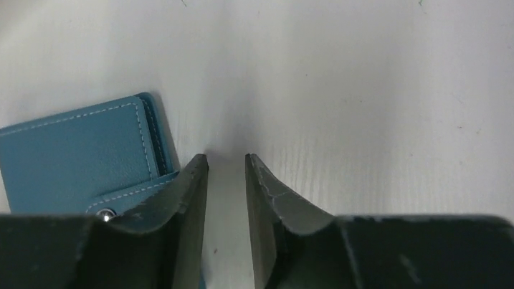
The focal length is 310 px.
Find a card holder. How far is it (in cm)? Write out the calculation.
Pixel: (77, 155)
Edge pixels: (4, 185), (168, 144)
Size in the image = √((168 − 4)² + (185 − 144)²) = 169 px
Real size ≈ 7.7 cm
Depth = focal length × real size ÷ size in the image = 310 × 7.7 ÷ 169 = 14.1 cm
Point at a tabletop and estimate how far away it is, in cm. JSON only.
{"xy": [327, 59], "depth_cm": 15.8}
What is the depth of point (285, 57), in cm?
15.8
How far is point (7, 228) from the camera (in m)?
0.033
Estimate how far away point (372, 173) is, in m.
0.155
